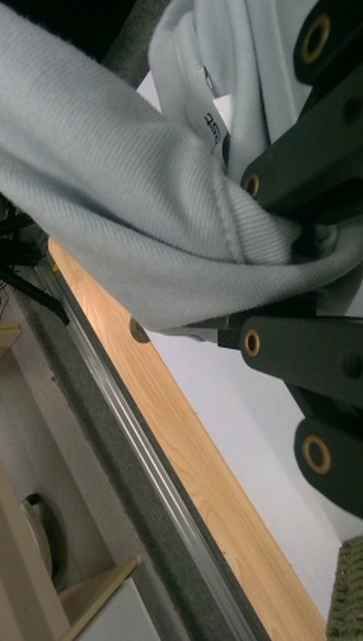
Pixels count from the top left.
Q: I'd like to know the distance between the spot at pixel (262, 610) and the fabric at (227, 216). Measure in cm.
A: The distance is about 53.7 cm.
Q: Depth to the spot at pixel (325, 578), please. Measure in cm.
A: 35.7 cm, roughly.
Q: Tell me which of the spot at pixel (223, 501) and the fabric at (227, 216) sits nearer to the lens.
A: It's the fabric at (227, 216).
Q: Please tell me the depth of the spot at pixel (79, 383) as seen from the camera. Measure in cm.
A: The spot at pixel (79, 383) sits about 143.2 cm away.
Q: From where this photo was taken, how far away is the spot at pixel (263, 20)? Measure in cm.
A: It's roughly 11.4 cm from the lens.
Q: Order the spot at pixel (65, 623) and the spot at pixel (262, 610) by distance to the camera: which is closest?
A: The spot at pixel (262, 610) is closer.
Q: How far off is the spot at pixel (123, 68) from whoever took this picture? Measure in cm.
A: That's 118.2 cm.
